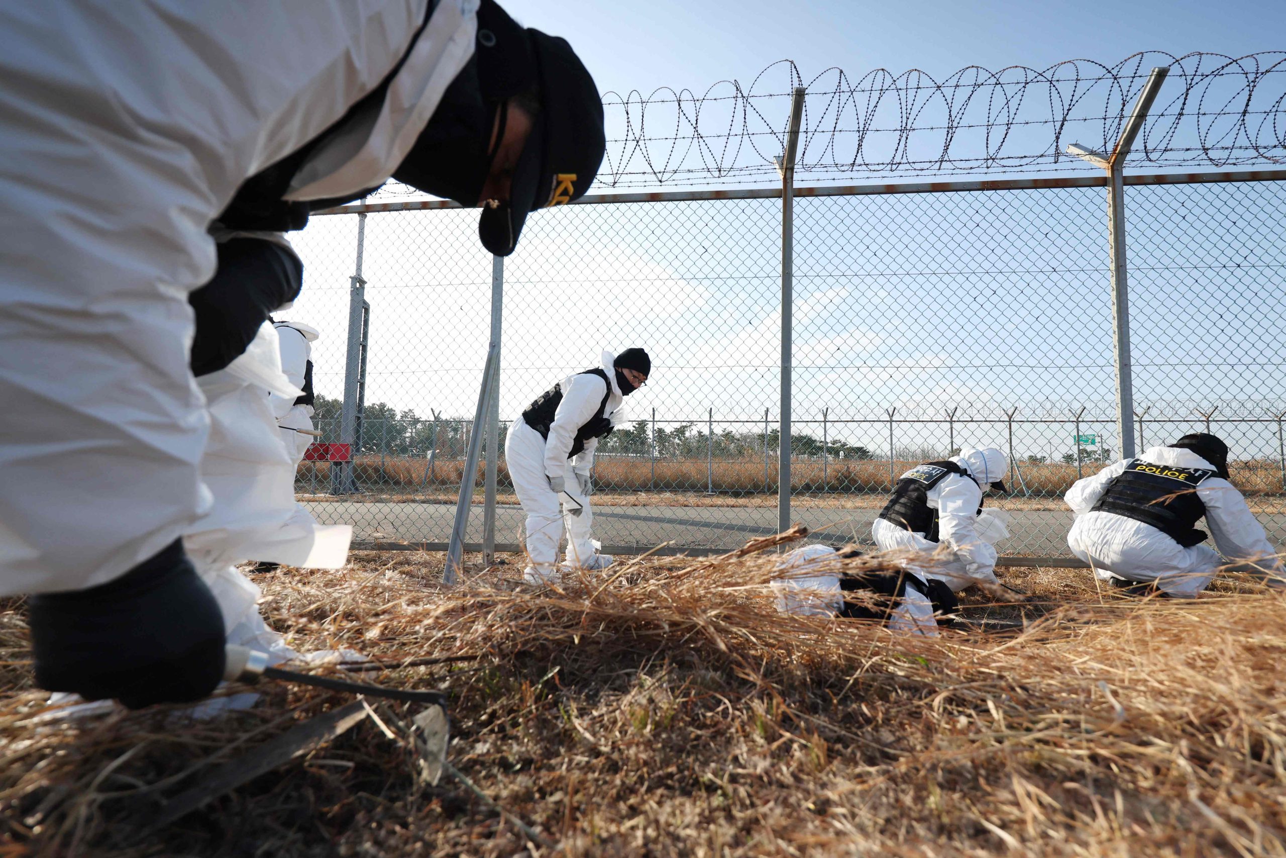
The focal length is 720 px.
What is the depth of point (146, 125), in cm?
41.8
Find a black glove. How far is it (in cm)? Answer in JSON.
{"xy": [132, 634], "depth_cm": 45.2}
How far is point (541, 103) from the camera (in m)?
0.587
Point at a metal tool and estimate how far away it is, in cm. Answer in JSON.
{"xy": [260, 669], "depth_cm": 56.2}
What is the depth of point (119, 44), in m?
0.415
